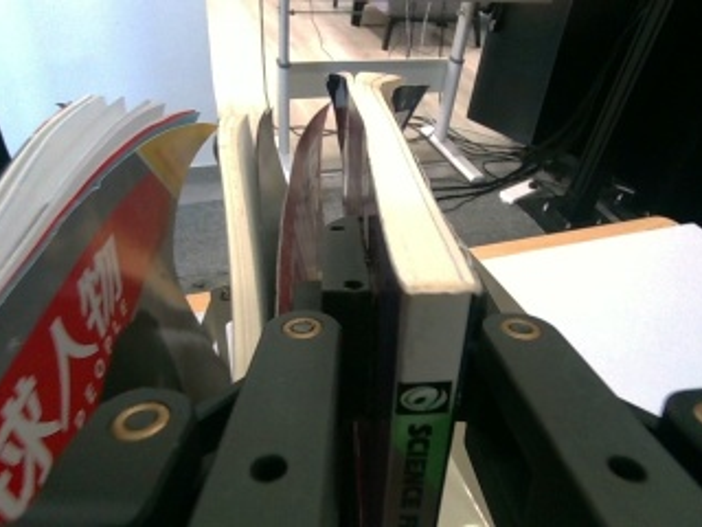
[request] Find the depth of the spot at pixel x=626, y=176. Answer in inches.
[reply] 68.8 inches
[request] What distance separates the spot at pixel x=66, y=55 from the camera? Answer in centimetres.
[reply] 140.2 centimetres
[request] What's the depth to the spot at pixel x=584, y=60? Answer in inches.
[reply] 66.0 inches
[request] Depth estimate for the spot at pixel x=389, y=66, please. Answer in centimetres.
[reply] 194.7 centimetres
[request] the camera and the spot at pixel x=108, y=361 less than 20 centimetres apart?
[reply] yes
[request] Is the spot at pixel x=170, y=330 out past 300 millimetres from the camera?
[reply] no
